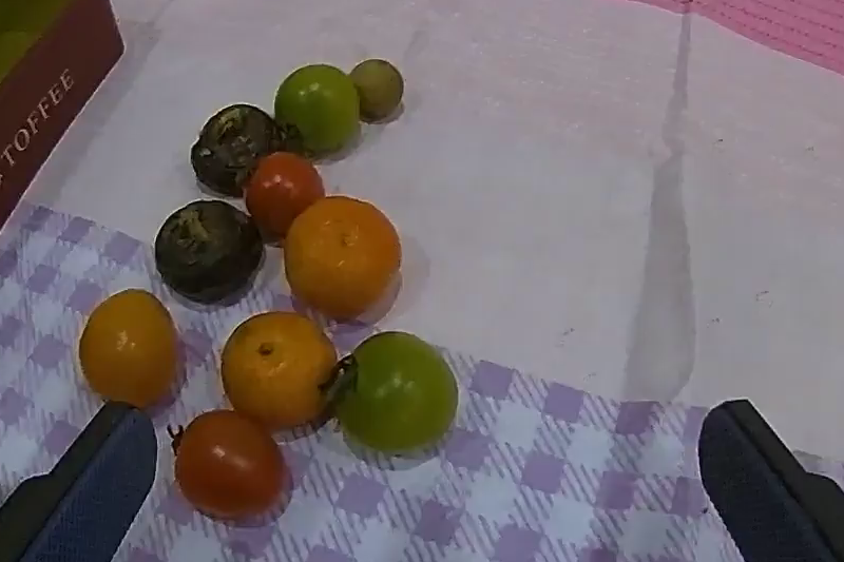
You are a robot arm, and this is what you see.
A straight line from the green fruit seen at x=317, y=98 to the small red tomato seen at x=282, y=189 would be 5 cm long.
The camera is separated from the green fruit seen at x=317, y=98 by 26 cm.
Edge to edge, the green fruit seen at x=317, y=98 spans 4 cm.
